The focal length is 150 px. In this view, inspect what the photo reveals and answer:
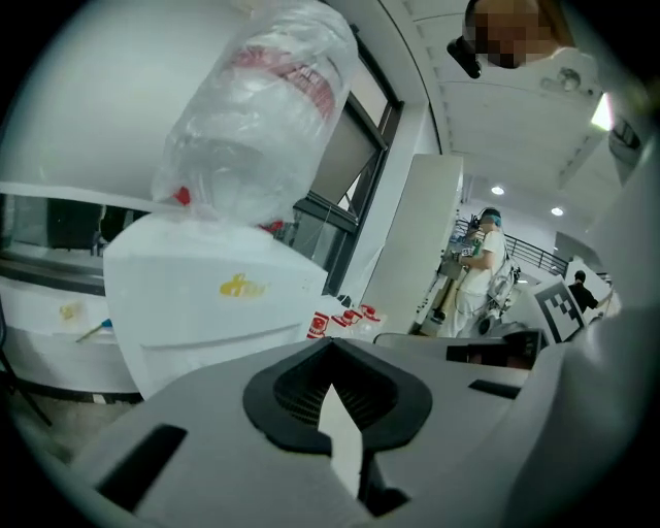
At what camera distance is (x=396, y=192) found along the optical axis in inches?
46.71

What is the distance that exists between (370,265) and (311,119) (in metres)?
1.170

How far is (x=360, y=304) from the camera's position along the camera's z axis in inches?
51.86

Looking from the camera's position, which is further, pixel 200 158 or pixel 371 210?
pixel 371 210

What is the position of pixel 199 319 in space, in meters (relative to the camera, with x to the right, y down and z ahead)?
(-0.146, 0.065, 0.138)

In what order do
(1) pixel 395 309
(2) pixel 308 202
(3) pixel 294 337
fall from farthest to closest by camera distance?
(1) pixel 395 309 > (2) pixel 308 202 > (3) pixel 294 337

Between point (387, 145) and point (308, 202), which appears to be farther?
point (387, 145)

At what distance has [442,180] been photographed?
951 millimetres

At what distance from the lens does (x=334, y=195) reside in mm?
1232

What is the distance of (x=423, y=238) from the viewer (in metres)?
1.039

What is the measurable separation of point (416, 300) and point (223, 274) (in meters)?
1.239

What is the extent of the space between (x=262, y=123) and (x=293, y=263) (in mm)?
192

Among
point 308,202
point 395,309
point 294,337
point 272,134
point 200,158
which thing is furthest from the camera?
point 395,309

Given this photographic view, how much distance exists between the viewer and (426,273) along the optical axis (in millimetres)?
1025

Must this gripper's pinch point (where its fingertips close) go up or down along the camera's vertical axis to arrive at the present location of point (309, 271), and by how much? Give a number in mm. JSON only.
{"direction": "up", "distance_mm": 37}

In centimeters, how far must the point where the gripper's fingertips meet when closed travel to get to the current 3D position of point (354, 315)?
92.2

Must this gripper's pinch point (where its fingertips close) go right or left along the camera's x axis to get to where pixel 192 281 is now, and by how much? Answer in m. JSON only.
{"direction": "left", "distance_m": 0.144}

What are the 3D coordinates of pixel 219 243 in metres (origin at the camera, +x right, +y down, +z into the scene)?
(-0.124, -0.020, 0.152)

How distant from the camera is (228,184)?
171mm

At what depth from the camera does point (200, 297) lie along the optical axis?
0.134m

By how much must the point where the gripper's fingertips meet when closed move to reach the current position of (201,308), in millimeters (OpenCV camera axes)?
(-148, -2, 27)

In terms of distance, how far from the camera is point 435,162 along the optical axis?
98.6 centimetres

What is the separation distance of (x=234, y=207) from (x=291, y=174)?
100mm

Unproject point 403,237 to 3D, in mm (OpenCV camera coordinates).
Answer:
(569, -184, 1132)

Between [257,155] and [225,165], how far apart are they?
0.042 metres

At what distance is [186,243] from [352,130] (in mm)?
1370
